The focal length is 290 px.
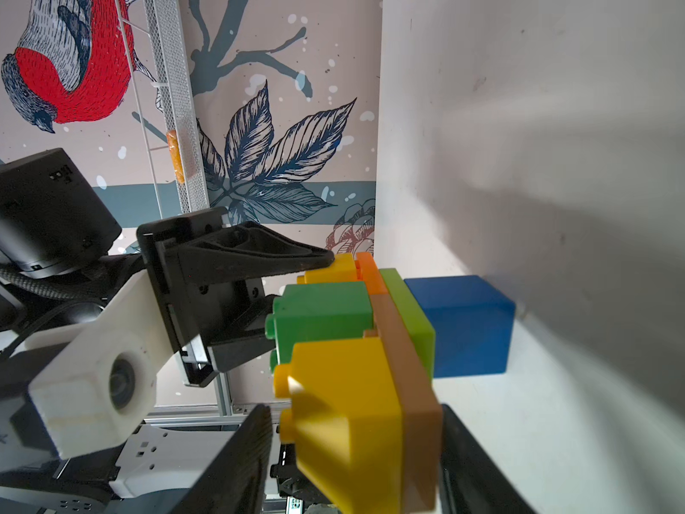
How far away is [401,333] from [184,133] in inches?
21.63

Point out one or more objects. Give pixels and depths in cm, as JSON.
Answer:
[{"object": "lime green brick", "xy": [412, 311], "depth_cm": 10.7}, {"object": "orange brick", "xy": [370, 271], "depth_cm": 13.8}]

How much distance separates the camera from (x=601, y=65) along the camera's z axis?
70 mm

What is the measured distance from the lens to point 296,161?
584mm

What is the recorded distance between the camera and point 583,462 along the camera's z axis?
0.082 m

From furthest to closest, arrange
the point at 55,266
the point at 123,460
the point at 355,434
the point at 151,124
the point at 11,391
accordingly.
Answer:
the point at 151,124
the point at 123,460
the point at 55,266
the point at 11,391
the point at 355,434

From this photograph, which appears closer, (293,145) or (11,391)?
(11,391)

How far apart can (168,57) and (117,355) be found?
0.529 metres

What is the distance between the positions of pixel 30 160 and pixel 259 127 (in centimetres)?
44.4

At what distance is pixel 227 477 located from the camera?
68 mm

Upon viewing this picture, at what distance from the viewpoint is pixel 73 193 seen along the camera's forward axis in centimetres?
17.9

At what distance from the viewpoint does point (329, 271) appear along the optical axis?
5.77 inches

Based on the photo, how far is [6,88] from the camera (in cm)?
55.7

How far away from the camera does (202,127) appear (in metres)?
0.572

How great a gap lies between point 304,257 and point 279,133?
48.5 centimetres

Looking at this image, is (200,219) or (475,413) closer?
(475,413)

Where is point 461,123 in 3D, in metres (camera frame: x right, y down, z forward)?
(0.063, -0.066, 0.150)

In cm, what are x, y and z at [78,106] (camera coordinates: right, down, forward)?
(-51.0, -27.1, 56.2)
